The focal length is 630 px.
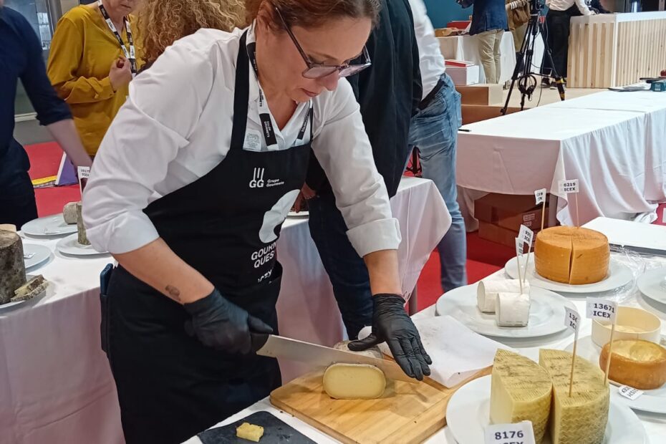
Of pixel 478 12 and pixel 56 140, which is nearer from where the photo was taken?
pixel 56 140

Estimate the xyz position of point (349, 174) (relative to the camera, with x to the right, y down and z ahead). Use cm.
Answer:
(3, -10, 132)

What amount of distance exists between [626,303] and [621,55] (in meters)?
7.20

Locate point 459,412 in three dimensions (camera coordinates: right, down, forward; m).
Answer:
(0.19, 0.29, 0.96)

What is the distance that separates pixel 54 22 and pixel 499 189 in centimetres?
730

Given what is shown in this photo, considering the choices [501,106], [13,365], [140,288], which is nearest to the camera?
[140,288]

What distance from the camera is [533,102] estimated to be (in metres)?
6.17

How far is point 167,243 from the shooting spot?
46.1 inches

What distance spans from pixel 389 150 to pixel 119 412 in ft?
3.50

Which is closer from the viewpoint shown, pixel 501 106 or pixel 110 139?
pixel 110 139

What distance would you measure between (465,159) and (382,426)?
8.95 feet

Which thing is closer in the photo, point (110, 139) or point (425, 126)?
point (110, 139)

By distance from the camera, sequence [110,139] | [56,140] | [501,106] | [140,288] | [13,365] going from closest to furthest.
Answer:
[110,139] → [140,288] → [13,365] → [56,140] → [501,106]

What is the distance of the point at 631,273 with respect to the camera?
1519 millimetres

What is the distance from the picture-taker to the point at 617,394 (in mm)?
1022

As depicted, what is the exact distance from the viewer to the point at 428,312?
4.71 ft

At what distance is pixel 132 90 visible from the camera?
1.03 metres

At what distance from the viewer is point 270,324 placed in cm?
140

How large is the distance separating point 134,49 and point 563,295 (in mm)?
2026

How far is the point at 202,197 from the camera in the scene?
1125 millimetres

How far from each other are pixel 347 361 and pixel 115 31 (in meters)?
2.23

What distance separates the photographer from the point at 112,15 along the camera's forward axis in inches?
109

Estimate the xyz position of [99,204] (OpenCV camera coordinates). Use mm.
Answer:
(-376, -28, 1015)
